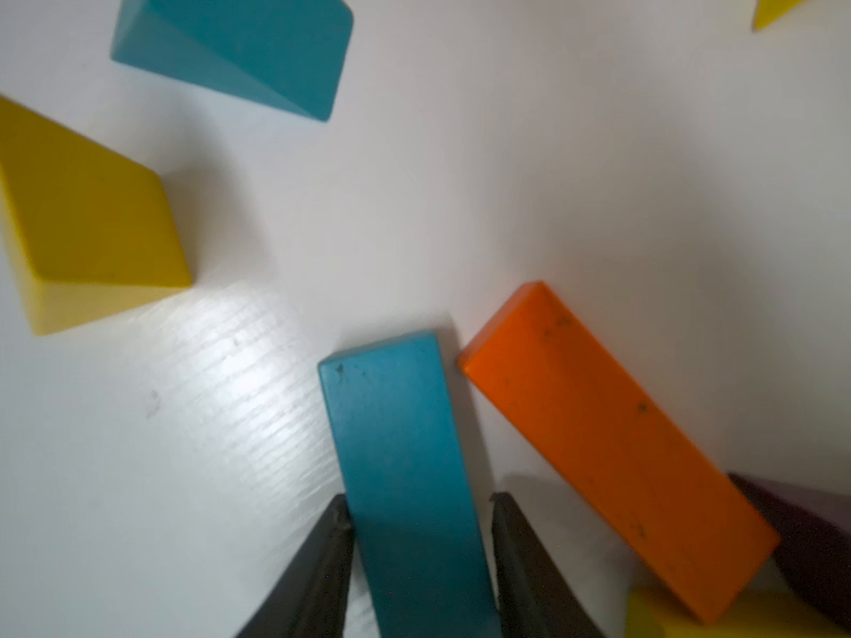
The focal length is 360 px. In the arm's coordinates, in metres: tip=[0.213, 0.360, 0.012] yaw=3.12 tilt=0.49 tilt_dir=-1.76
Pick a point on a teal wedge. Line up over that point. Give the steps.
Teal wedge: at (242, 49)
Going straight down, the gripper lands at: (418, 516)
Error right in the picture ≈ -0.041 m
Error up in the picture ≈ 0.105 m
Picture right, in the arm's axes = (cos(yaw), sin(yaw)) = (cos(3.12), sin(3.12)) = (-1.000, 0.022)
Picture up, in the arm's axes = (-sin(yaw), cos(yaw)) = (-0.022, -1.000)
Move = error right × picture right + error up × picture up = -0.041 × (-1.000, 0.022) + 0.105 × (-0.022, -1.000) = (0.039, -0.106) m
New position = tip + move = (0.213, 0.360) + (0.039, -0.106) = (0.252, 0.254) m
Length of the move = √(0.039² + (-0.106)²) = 0.113 m
Lined up already (within 0.02 m)? 0.113 ≥ 0.02, so no
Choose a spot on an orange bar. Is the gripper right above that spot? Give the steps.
Orange bar: at (612, 442)
Going straight down, the gripper lands at: (418, 516)
Error right in the picture ≈ 0.049 m
Error up in the picture ≈ 0.021 m
Picture right, in the arm's axes = (cos(yaw), sin(yaw)) = (cos(3.12), sin(3.12)) = (-1.000, 0.022)
Picture up, in the arm's axes = (-sin(yaw), cos(yaw)) = (-0.022, -1.000)
Move = error right × picture right + error up × picture up = 0.049 × (-1.000, 0.022) + 0.021 × (-0.022, -1.000) = (-0.049, -0.020) m
New position = tip + move = (0.213, 0.360) + (-0.049, -0.020) = (0.164, 0.340) m
Length of the move = √((-0.049)² + (-0.020)²) = 0.053 m
Lined up (within 0.02 m)? 0.053 ≥ 0.02, so no
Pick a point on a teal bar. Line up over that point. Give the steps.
Teal bar: at (395, 442)
Going straight down, the gripper lands at: (418, 516)
Error right in the picture ≈ -0.006 m
Error up in the picture ≈ 0.021 m
Picture right, in the arm's axes = (cos(yaw), sin(yaw)) = (cos(3.12), sin(3.12)) = (-1.000, 0.022)
Picture up, in the arm's axes = (-sin(yaw), cos(yaw)) = (-0.022, -1.000)
Move = error right × picture right + error up × picture up = -0.006 × (-1.000, 0.022) + 0.021 × (-0.022, -1.000) = (0.006, -0.021) m
New position = tip + move = (0.213, 0.360) + (0.006, -0.021) = (0.219, 0.339) m
Length of the move = √(0.006² + (-0.021)²) = 0.022 m
Lined up already (within 0.02 m)? 0.022 ≥ 0.02, so no
